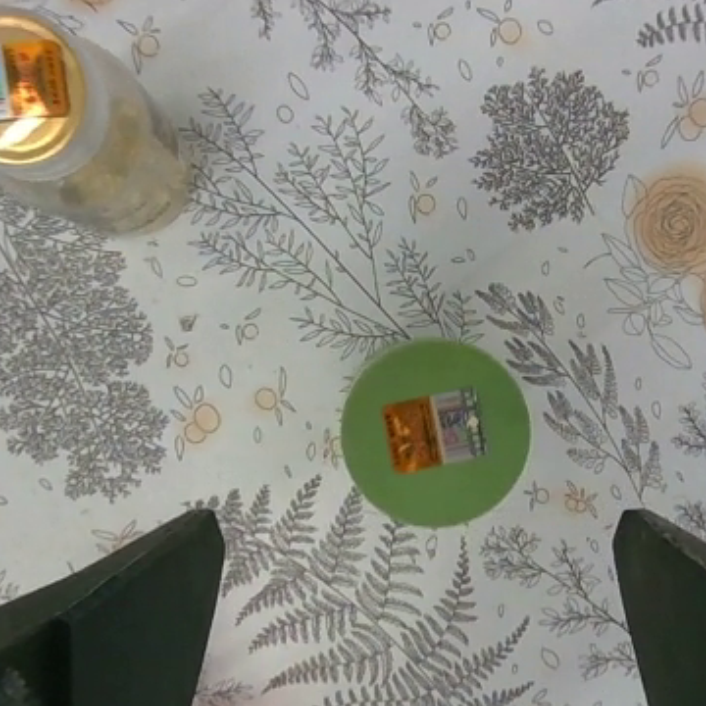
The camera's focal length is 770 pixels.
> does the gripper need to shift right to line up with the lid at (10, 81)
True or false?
False
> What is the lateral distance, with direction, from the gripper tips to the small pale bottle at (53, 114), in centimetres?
9.1 cm to the left, roughly.
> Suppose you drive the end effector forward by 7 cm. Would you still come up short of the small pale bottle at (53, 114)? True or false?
True
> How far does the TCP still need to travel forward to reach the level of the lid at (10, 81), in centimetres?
Around 10.9 cm forward.
